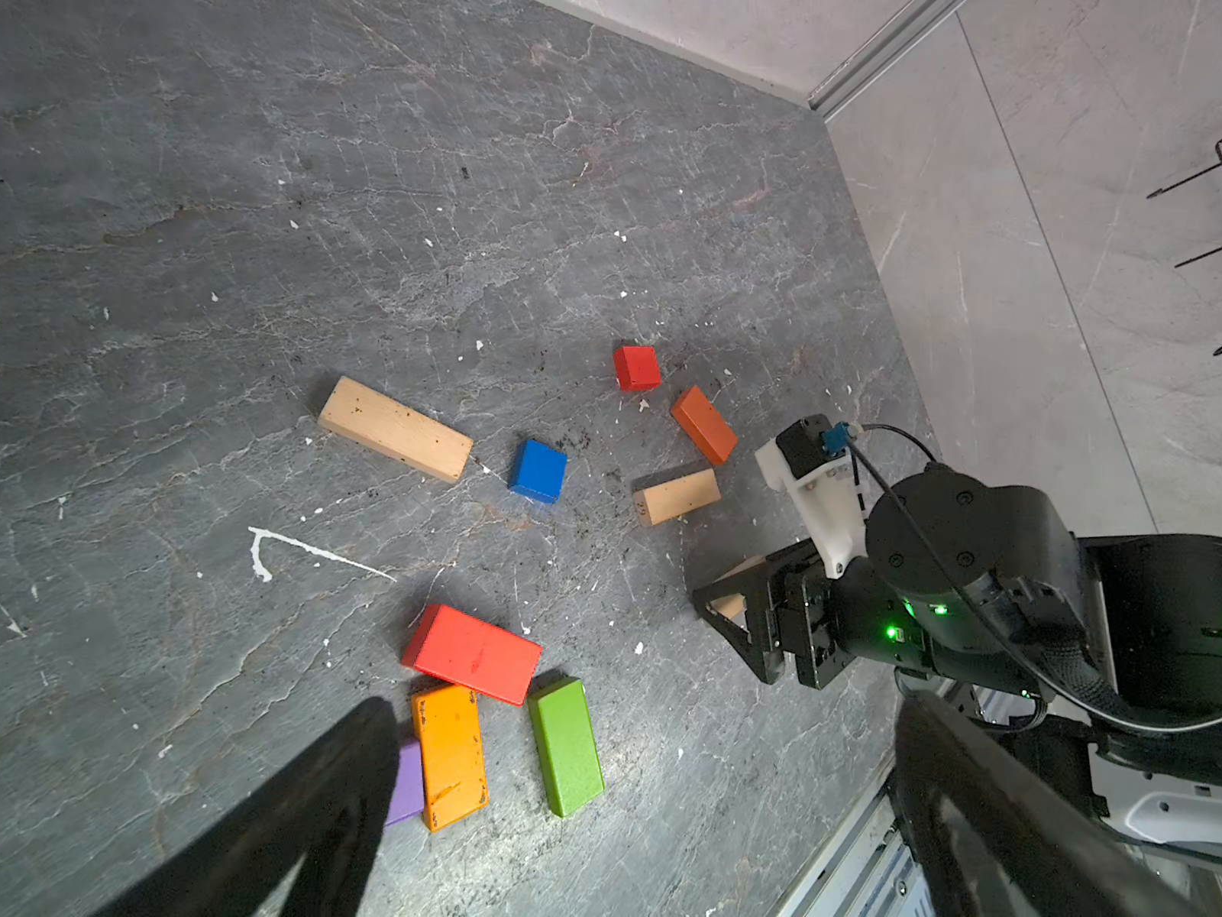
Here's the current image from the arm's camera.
<question>A curtain drawn sideways across the camera's view hides the green bar sooner than the long tan block near (x=362, y=415). Was it drawn from the right or left?
[A] left
[B] right</question>
<answer>[B]</answer>
<question>Copying the photo's arrangement of the long tan block near (x=362, y=415) and the green bar onto a shelf, which side would the green bar occupy, left or right?
[A] left
[B] right</question>
<answer>[B]</answer>
<question>If rows were numbered upward starting from the bottom edge, which of the green bar or the red cube near (x=637, y=367) would be in a higher-numbered row?
[A] the green bar
[B] the red cube</question>
<answer>[B]</answer>
